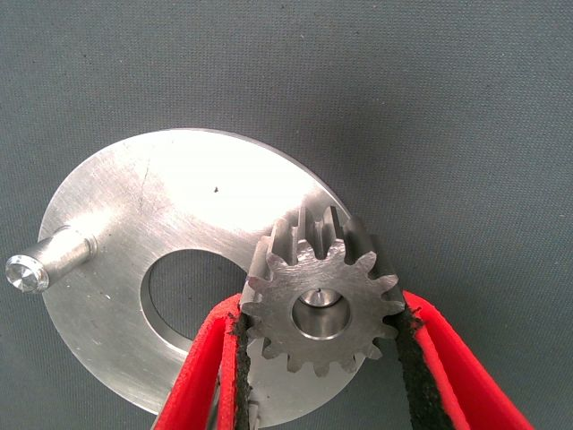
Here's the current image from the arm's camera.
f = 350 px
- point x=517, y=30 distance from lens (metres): 0.099
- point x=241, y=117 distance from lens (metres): 0.114
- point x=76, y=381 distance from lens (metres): 0.161
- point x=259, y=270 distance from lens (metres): 0.084
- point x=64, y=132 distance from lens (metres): 0.121
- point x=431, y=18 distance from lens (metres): 0.099
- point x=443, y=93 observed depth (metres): 0.106
